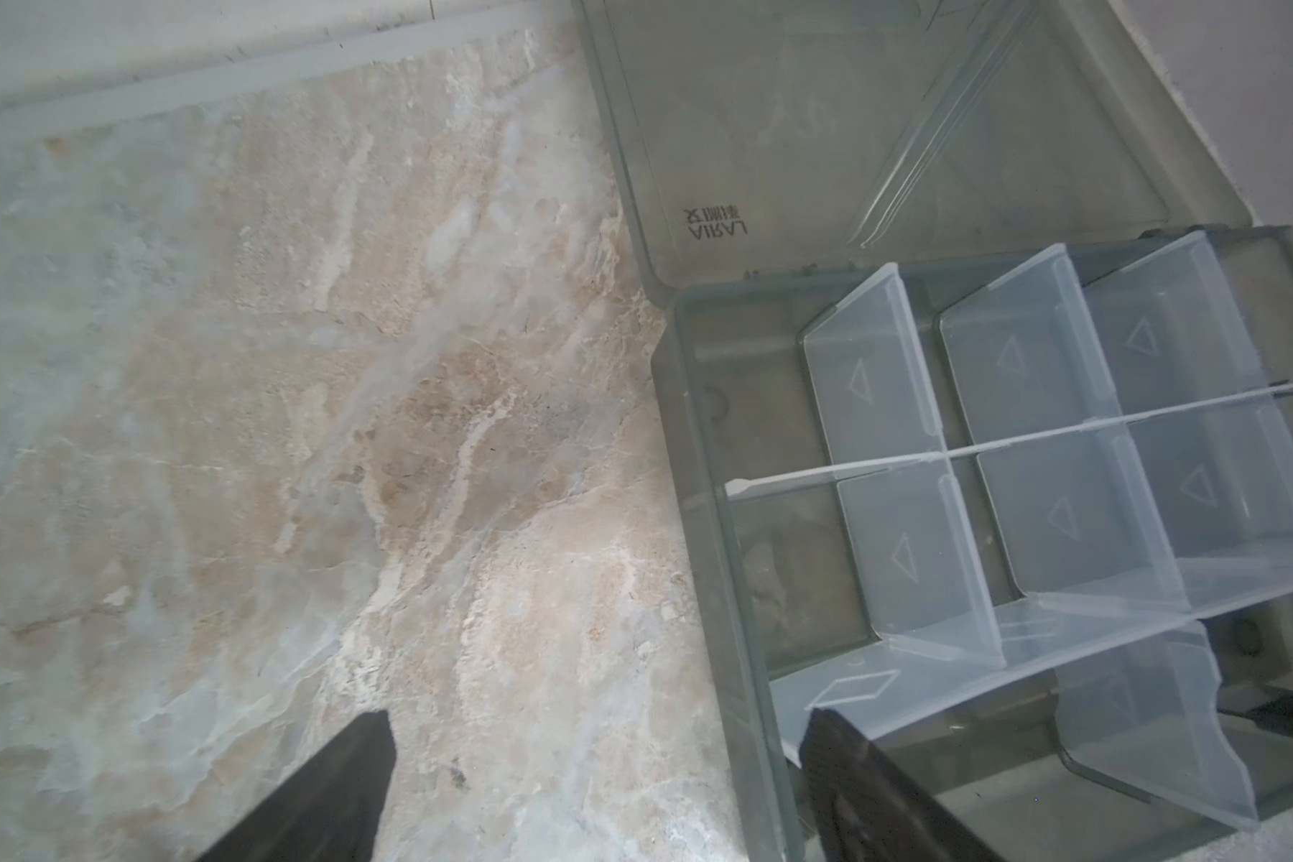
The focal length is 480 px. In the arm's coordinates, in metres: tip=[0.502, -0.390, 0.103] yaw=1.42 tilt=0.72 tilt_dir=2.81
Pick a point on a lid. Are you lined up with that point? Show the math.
Lid: at (825, 133)
Where the gripper would land if it went straight down: (557, 663)
Error right in the picture ≈ 0.130 m
Error up in the picture ≈ 0.233 m
Picture right, in the arm's axes = (cos(yaw), sin(yaw)) = (cos(1.42), sin(1.42)) = (0.150, 0.989)
Picture up, in the arm's axes = (-sin(yaw), cos(yaw)) = (-0.989, 0.150)
Move = error right * picture right + error up * picture up = 0.130 * (0.150, 0.989) + 0.233 * (-0.989, 0.150) = (-0.211, 0.164) m
New position = tip + move = (0.502, -0.390) + (-0.211, 0.164) = (0.291, -0.226) m
Length of the move = sqrt((-0.211)^2 + 0.164^2) = 0.267 m
Lined up (within 0.02 m)? 0.267 >= 0.02, so no
